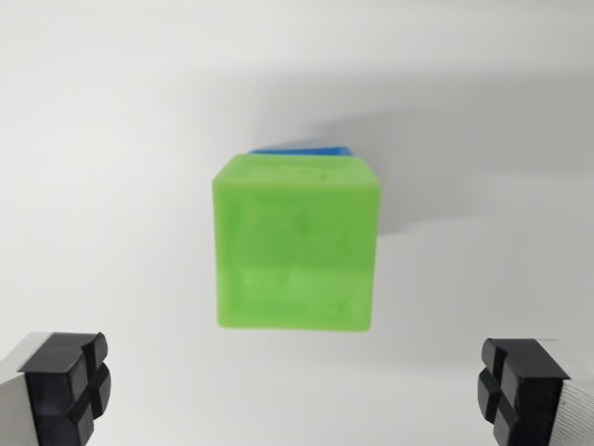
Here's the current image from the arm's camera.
From where the picture was taken, the spot at (127, 360) is about twenty-nine centimetres away.
In this photo, of the spot at (377, 433) and the spot at (301, 216), the more distant one is the spot at (377, 433).
The camera is separated from the spot at (388, 24) by twenty-four centimetres.
Relative to the camera, the spot at (351, 417) sits at a depth of thirty centimetres.
Checking the spot at (406, 137) against the spot at (345, 371), the farther from the camera turns out to be the spot at (345, 371).
